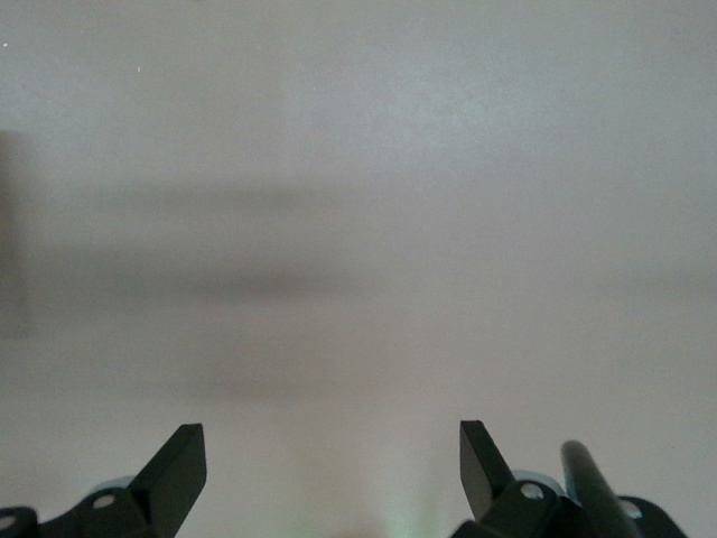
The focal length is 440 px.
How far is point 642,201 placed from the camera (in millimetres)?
515

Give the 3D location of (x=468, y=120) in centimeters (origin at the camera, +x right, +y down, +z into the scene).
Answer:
(12.1, -16.9, 48.6)

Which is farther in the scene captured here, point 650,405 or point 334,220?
point 650,405

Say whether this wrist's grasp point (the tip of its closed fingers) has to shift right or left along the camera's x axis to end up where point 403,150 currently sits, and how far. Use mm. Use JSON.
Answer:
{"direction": "right", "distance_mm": 59}

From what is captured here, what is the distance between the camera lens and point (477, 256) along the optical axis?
531 mm

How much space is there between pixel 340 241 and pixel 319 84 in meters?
0.177

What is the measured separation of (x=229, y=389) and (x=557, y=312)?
0.441m

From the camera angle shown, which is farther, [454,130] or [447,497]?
[447,497]

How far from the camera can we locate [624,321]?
559 mm

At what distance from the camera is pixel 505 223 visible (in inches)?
20.47

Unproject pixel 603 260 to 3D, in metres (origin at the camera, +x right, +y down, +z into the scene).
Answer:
(0.301, -0.013, 0.536)

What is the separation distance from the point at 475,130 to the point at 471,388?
33.1 cm

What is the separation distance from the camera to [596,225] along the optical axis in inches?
20.58

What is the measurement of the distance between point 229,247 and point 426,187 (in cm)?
24.5

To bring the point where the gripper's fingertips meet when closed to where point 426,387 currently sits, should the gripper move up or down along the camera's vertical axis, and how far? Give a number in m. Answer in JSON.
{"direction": "down", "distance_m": 0.096}

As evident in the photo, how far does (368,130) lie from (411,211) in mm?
105

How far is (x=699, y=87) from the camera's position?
1.575ft

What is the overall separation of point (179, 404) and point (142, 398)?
49mm

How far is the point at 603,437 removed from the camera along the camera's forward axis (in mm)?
610

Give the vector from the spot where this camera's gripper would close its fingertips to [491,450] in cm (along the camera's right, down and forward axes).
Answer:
(4.9, -0.8, -3.8)

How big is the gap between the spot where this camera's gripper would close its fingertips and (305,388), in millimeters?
430

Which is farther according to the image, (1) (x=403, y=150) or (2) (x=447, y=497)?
(2) (x=447, y=497)

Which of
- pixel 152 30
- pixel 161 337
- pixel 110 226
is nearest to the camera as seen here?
pixel 152 30

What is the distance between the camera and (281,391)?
0.579 meters

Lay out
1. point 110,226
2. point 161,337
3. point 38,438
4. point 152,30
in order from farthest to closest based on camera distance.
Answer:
point 38,438, point 161,337, point 110,226, point 152,30

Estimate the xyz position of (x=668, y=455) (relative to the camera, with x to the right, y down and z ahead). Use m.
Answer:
(0.444, 0.267, 0.621)

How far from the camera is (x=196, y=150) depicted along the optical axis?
0.489 meters
